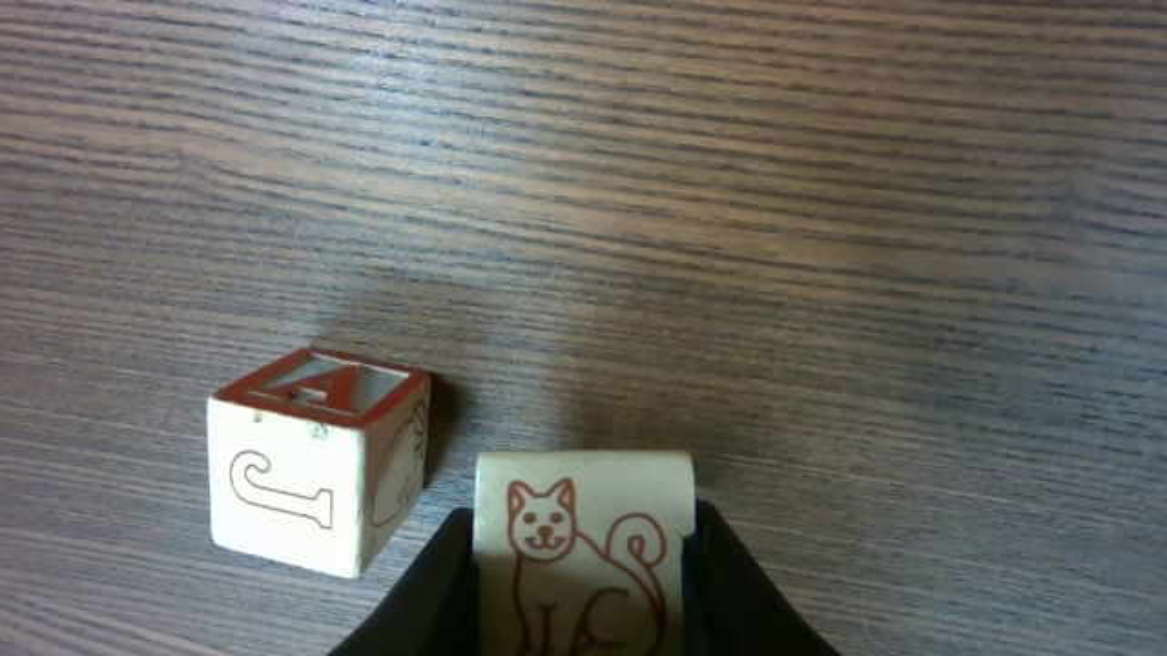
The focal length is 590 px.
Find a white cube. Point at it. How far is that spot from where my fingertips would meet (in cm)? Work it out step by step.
Where the fingertips would meet: at (579, 539), depth ≈ 9.5 cm
White cube: at (318, 421), depth ≈ 9.7 cm
Forward = object depth - fingertip depth = 9.7 - 9.5 = 0.2 cm
Right of the fingertips ≈ -4.3 cm
Down from the fingertips ≈ -1.9 cm
Straight-line distance = sqrt(forward^2 + right^2 + down^2) = sqrt(0.2^2 + (-4.3)^2 + (-1.9)^2) = 4.7 cm
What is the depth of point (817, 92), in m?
0.100
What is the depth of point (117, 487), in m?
0.146
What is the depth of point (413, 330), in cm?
12.3
